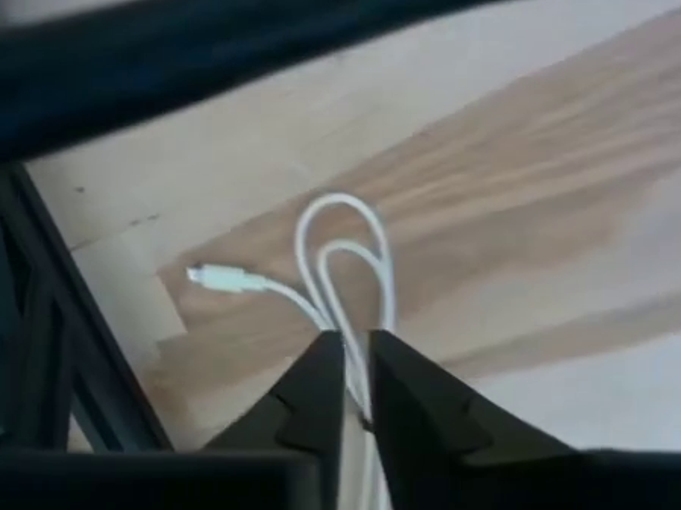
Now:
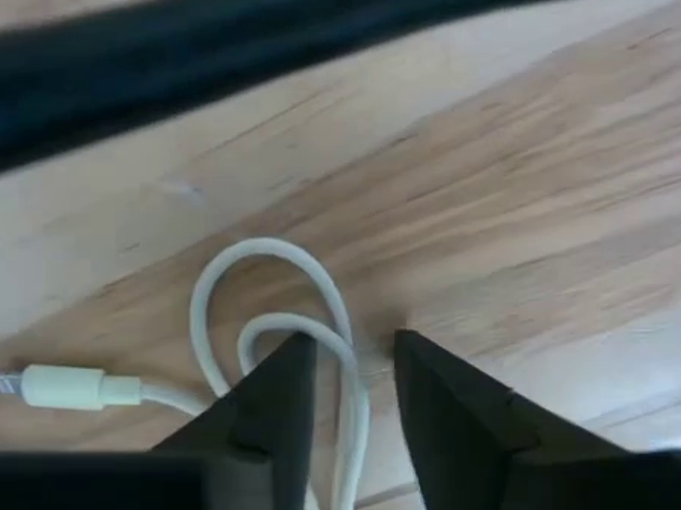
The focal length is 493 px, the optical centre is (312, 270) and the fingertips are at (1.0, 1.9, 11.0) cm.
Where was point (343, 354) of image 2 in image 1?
[378, 269]
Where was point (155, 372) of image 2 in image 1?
[274, 272]
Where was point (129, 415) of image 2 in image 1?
[257, 299]
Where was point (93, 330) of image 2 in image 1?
[242, 245]
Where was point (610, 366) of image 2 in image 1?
[557, 287]
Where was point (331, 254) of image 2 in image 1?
[378, 203]
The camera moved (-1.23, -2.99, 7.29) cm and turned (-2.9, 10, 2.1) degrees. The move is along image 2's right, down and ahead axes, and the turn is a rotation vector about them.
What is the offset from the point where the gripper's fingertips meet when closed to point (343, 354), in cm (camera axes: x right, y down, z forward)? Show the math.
In image 1: (378, 269)
Lens distortion: small
Without the rotation = (378, 269) rotated by (2.9, -10, -2.1) degrees = (291, 243)
Parallax in y = 243 − 354 = -111 px
Pixels from centre = 243 − 270 = -27 px
Depth = (focal length × move down − pixels from centre × move ahead) / parallax = (493 × (-2.99) − (-27) × 7.29) / (-111) = (-1474.07 − (-196.83)) / (-111) = -1277.24 / (-111) = 11.5 cm
Right of the camera = (x − centre x) × depth / focal length = (343 − 312) × 11.5 / 493 = 0.7 cm
Down from the camera = (y − centre y) × depth / focal length = (354 − 270) × 11.5 / 493 = 2.0 cm
From the fingertips = (right, down, depth) − fingertips = (0.7, 2.0, 11.5) − (1.0, 1.9, 11.0) = (-0.3, 0.1, 0.5) cm
Would the fingertips close on that exact spot? yes
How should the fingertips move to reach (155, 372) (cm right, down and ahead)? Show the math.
In image 1: (274, 272)
Lens distortion: small
Without the rotation = (274, 272) rotated by (2.9, -10, -2.1) degrees = (185, 250)
Parallax in y = 250 − 372 = -122 px
Pixels from centre = 250 − 270 = -20 px
Depth = (focal length × move down − pixels from centre × move ahead) / parallax = (493 × (-2.99) − (-20) × 7.29) / (-122) = (-1474.07 − (-145.8)) / (-122) = -1328.27 / (-122) = 10.9 cm
Right of the camera = (x − centre x) × depth / focal length = (155 − 312) × 10.9 / 493 = -3.5 cm
Down from the camera = (y − centre y) × depth / focal length = (372 − 270) × 10.9 / 493 = 2.3 cm
From the fingertips = (right, down, depth) − fingertips = (-3.5, 2.3, 10.9) − (1.0, 1.9, 11.0) = (-4.5, 0.4, -0.1) cm
Would the fingertips close on that exact spot? maybe
